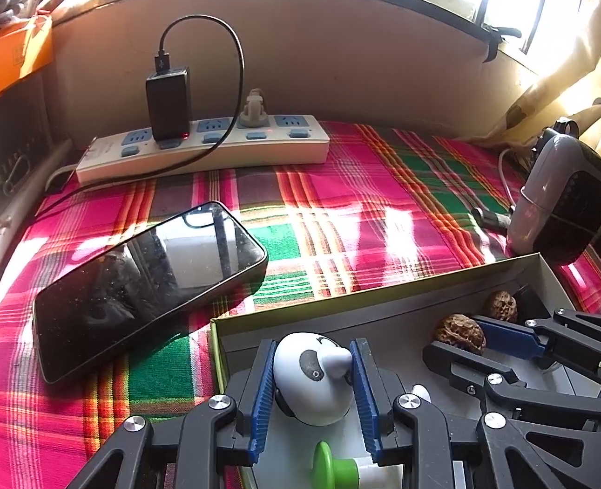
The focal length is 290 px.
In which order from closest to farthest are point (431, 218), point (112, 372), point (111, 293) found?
point (112, 372), point (111, 293), point (431, 218)

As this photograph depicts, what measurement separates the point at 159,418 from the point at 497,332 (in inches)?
7.31

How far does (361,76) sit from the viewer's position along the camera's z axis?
1.195ft

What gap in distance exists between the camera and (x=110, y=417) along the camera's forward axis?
10.2cm

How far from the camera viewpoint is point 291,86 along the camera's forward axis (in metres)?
0.363

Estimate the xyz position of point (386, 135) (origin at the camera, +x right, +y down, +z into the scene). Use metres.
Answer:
(0.116, -0.153, 0.365)

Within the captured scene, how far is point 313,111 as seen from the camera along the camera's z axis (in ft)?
1.293

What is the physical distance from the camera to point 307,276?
177 mm

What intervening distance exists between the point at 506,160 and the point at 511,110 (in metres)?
0.098

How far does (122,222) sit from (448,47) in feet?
1.604

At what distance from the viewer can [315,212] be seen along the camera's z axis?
0.729 feet

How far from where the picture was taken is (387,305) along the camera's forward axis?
0.145 m

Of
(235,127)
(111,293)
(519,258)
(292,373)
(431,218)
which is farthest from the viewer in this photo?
(235,127)

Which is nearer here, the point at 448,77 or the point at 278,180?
the point at 278,180

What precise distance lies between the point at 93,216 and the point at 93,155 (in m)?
0.077

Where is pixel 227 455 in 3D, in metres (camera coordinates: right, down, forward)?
(-0.020, 0.055, 0.059)

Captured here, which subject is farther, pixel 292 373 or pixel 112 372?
pixel 112 372

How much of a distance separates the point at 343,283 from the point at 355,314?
0.035 m

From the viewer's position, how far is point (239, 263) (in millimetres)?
166

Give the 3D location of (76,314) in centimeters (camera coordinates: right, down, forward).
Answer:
(-13.3, 3.7, 12.7)

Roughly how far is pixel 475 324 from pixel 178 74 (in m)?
0.287

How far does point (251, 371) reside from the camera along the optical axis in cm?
9.1

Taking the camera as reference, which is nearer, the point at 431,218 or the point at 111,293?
the point at 111,293
